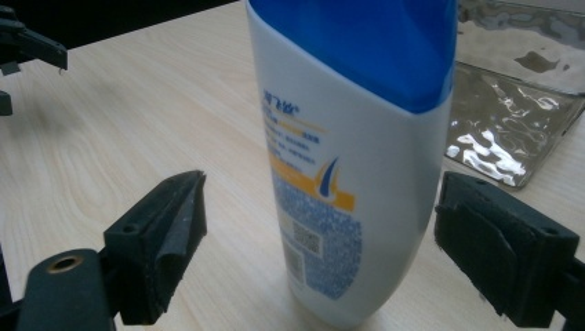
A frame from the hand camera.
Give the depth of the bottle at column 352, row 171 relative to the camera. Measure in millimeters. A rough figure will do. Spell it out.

Seventy-nine millimetres.

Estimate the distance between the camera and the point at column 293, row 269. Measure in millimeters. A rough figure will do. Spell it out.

One hundred forty-three millimetres.

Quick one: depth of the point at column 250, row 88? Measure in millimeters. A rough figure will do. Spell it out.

Three hundred forty-four millimetres.

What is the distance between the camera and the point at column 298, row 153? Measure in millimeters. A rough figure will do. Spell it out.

Eighty-seven millimetres.

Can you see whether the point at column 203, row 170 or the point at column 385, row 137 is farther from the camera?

The point at column 203, row 170.

